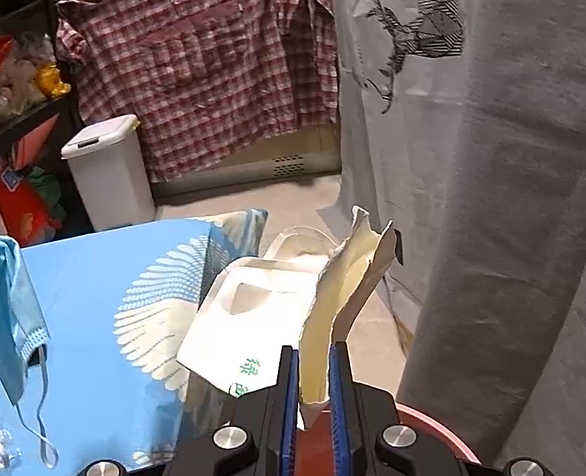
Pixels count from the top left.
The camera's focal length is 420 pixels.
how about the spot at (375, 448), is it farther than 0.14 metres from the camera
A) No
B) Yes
A
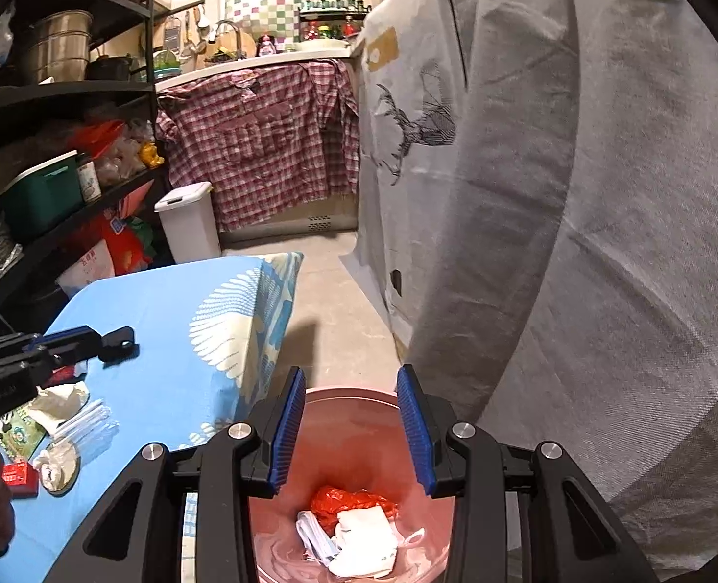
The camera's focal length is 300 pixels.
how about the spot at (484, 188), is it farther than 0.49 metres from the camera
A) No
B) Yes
A
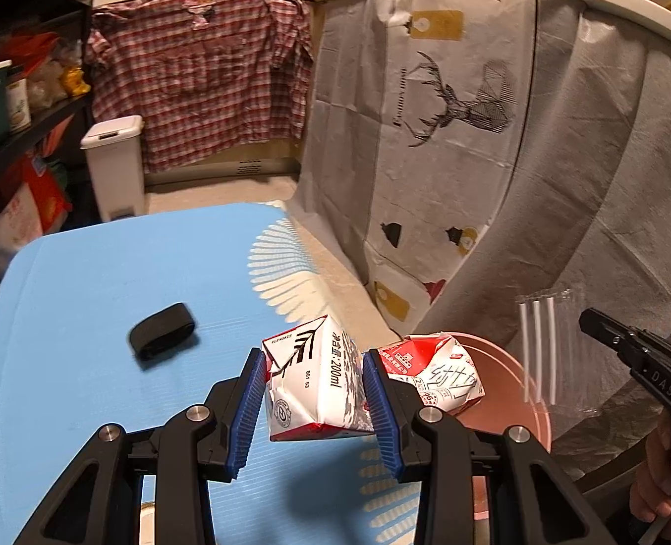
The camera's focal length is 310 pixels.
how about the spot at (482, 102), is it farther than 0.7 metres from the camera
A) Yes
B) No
B
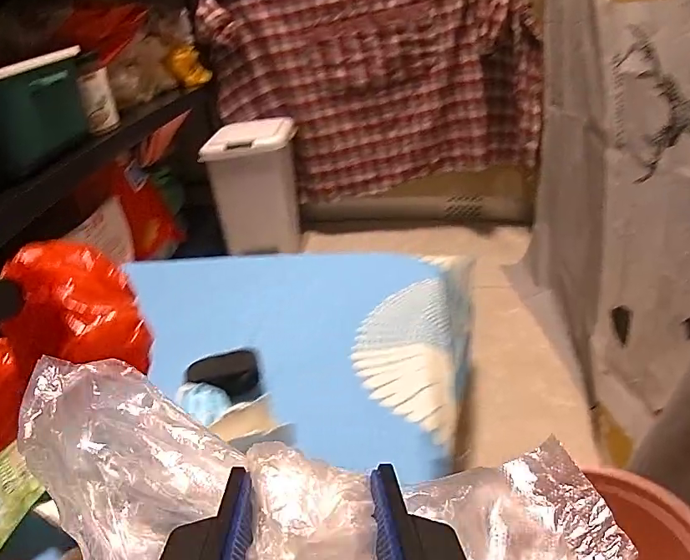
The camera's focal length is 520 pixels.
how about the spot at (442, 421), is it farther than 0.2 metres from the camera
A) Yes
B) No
A
